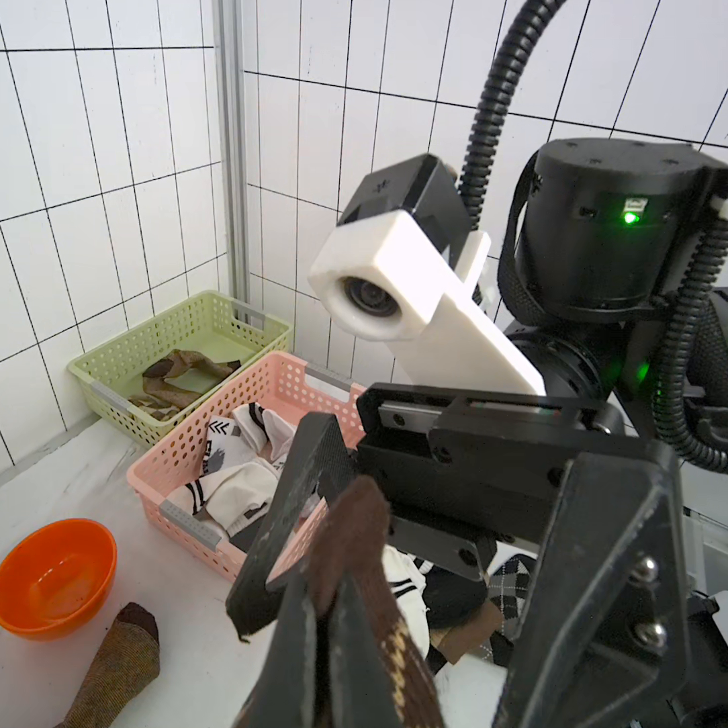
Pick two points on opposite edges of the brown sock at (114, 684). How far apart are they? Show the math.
Real size ≈ 4.7 cm
Opposite edges: (89, 669), (134, 696)
Apparent size = √((134 - 89)² + (696 - 669)²) = 52 px
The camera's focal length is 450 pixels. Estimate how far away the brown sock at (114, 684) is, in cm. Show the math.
Distance = focal length · real size / apparent size = 450 · 4.7 / 52 = 40.7 cm
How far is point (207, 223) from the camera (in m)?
0.82
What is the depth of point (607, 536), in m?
0.10
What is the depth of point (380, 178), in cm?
13.7
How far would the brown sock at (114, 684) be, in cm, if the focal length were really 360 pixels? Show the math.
Distance = focal length · real size / apparent size = 360 · 4.7 / 52 = 32.5 cm
